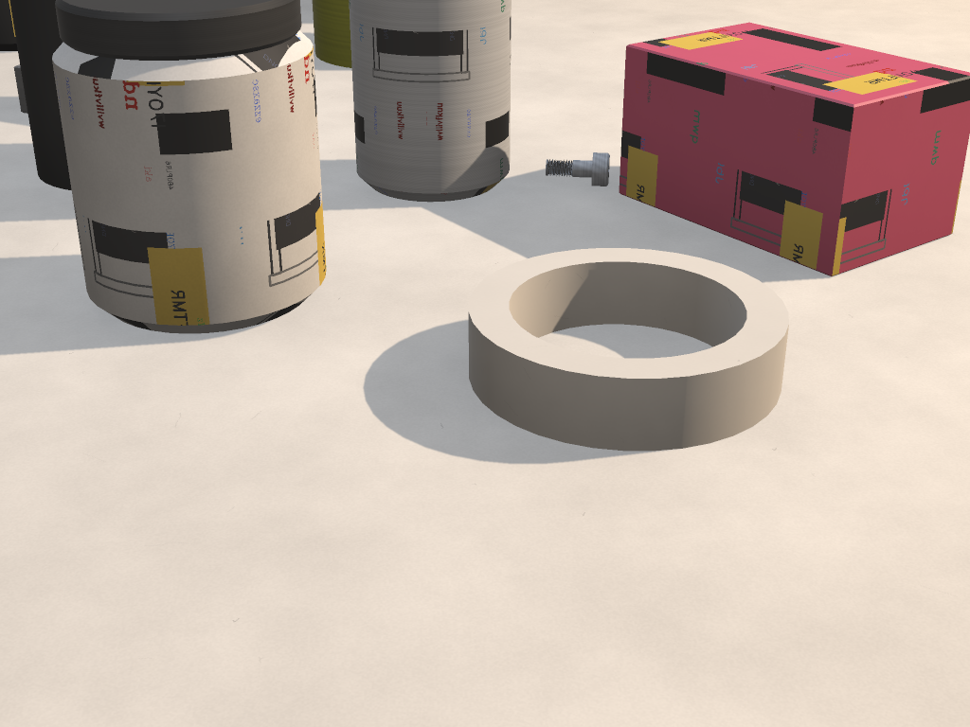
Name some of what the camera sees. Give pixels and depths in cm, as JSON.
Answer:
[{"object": "jar", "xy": [192, 159], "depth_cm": 41.9}]

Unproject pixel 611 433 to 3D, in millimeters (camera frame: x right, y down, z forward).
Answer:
(37, 20, 379)

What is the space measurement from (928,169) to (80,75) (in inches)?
12.62

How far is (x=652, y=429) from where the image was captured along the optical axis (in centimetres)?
37.7

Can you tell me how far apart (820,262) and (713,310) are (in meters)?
0.084

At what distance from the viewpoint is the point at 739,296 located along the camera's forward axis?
422mm

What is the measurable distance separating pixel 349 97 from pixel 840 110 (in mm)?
338

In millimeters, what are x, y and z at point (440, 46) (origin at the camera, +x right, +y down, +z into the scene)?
(-18, -132, 540)

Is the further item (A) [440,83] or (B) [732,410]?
(A) [440,83]

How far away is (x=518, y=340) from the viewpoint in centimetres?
39.3

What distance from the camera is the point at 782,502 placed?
35.6 cm

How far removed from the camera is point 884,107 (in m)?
0.479

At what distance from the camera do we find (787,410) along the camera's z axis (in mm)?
403

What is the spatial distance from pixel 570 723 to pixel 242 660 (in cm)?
7.7

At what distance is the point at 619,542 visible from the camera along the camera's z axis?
0.338 m

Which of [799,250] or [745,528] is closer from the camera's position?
[745,528]

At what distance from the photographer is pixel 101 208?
434 millimetres

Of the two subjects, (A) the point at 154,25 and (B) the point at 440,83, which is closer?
(A) the point at 154,25
